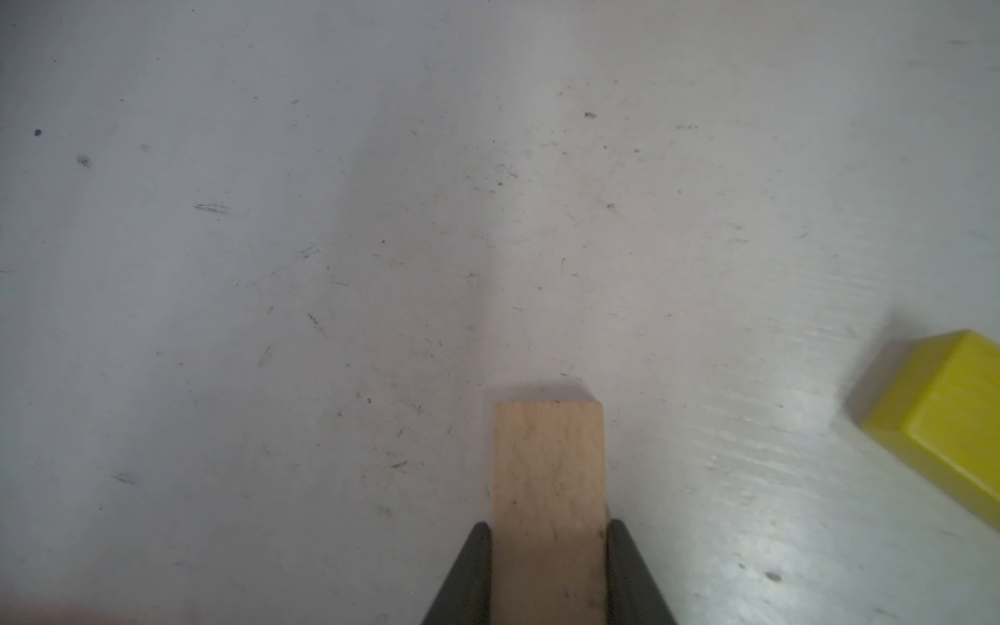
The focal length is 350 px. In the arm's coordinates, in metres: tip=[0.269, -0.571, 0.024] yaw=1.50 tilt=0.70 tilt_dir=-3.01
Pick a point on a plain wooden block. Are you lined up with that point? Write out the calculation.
Plain wooden block: pixel (548, 466)
Going straight down, the gripper lands at: (531, 531)
Offset right in the image ≈ 0.007 m
Offset up in the image ≈ 0.018 m
Image right, in the arm's axes = (cos(yaw), sin(yaw)) = (cos(1.50), sin(1.50)) = (0.071, 0.997)
Image up, in the arm's axes = (-sin(yaw), cos(yaw)) = (-0.997, 0.071)
Move = offset right × image right + offset up × image up = 0.007 × (0.071, 0.997) + 0.018 × (-0.997, 0.071) = (-0.017, 0.008) m
New position = tip + move = (0.269, -0.571) + (-0.017, 0.008) = (0.252, -0.563) m
Length of the move = √((-0.017)² + 0.008²) = 0.019 m
Lined up (within 0.02 m)? 0.019 < 0.02, so yes
